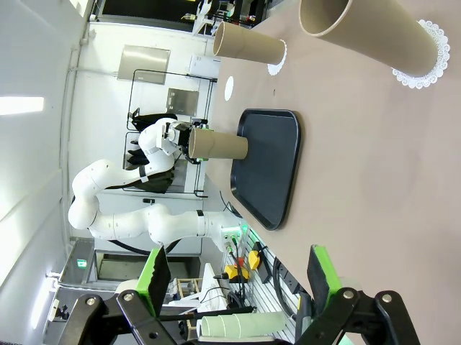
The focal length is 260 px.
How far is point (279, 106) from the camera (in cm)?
58.5
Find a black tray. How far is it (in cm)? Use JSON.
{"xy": [261, 177], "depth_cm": 64.7}
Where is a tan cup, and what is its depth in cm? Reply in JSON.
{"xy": [207, 144], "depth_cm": 68.2}
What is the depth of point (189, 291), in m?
3.55
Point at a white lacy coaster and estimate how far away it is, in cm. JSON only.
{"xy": [412, 82], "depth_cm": 25.2}
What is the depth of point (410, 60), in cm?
20.8
